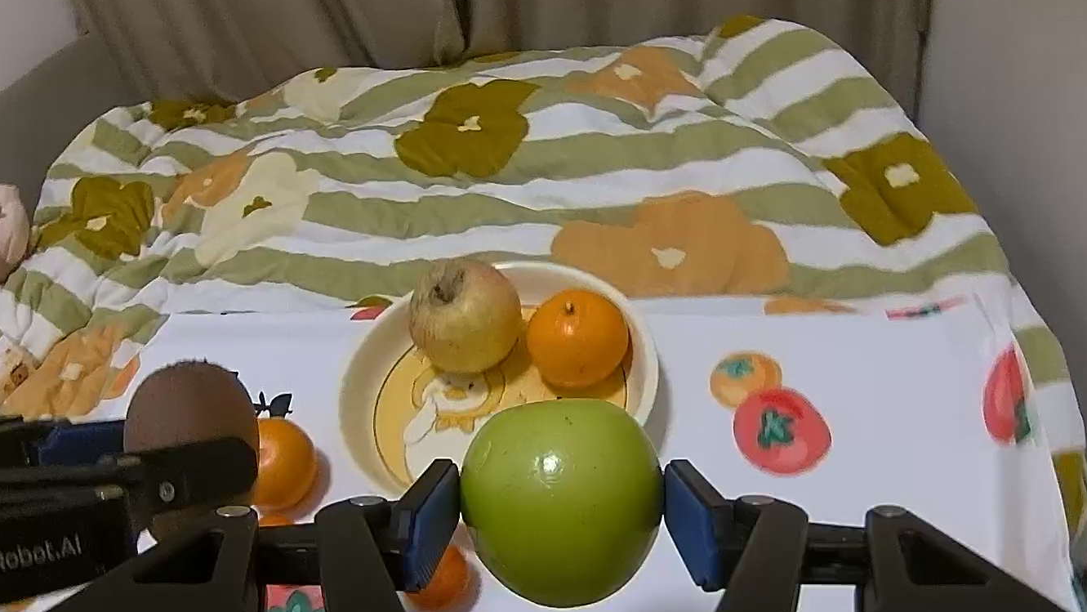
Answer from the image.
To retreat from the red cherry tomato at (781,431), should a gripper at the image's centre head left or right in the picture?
Left.
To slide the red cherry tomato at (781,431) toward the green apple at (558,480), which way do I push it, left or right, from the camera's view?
Left.
